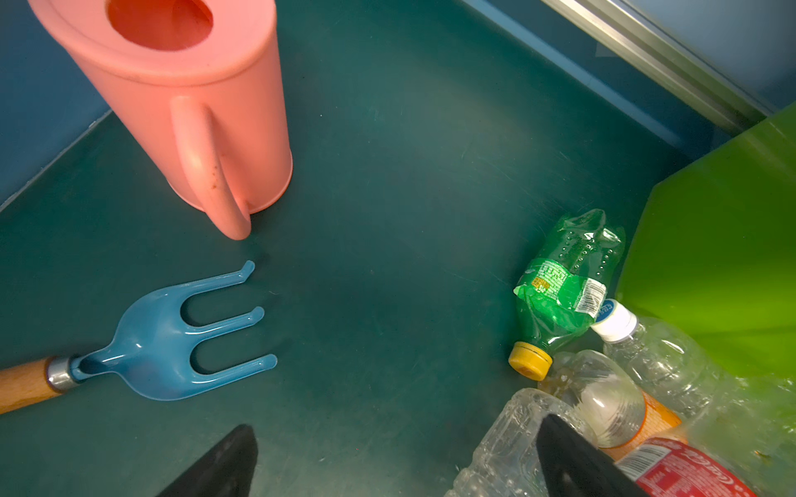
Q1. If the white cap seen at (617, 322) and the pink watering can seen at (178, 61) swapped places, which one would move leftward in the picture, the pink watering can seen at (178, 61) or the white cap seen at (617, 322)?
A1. the white cap

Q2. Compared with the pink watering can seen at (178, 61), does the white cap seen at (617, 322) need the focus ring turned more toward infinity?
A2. yes

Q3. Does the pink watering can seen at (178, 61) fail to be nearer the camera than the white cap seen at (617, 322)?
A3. no

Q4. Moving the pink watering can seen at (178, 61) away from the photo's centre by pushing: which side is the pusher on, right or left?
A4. right

